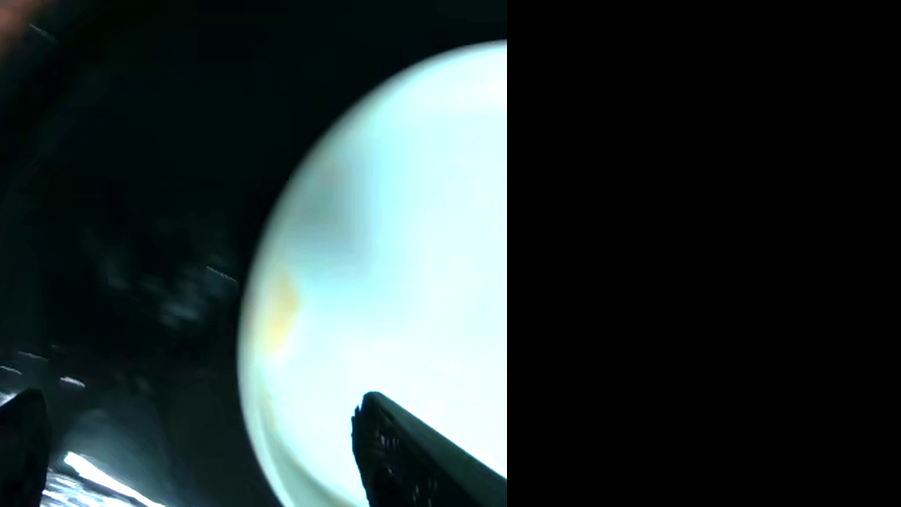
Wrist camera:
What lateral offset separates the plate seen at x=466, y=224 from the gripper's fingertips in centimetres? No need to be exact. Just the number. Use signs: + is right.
9
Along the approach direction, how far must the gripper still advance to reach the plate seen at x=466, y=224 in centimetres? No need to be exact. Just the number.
8
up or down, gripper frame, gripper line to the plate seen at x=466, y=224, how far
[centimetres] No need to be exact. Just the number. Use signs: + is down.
-1
